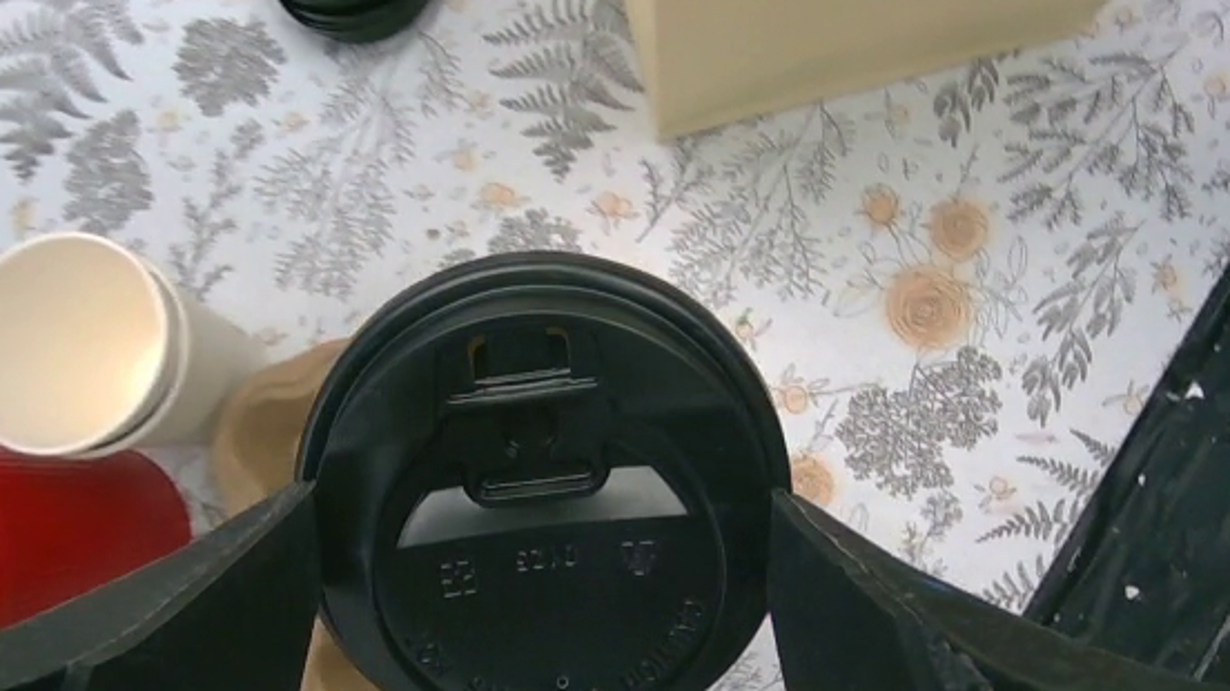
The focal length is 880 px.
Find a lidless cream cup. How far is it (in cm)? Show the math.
Position in the image: (70, 342)
Opposite edges: (24, 451), (157, 269)
Apparent size = sqrt((157 - 24)^2 + (451 - 269)^2) = 225 px
Real size: about 8.5 cm
Depth = focal length * real size / apparent size = 880 * 8.5 / 225 = 33.2 cm
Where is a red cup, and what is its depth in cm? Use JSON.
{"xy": [14, 531], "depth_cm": 32.6}
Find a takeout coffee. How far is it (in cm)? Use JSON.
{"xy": [542, 493], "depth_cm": 14.2}
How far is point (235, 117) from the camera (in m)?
0.472
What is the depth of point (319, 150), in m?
0.465
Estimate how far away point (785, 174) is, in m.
0.436
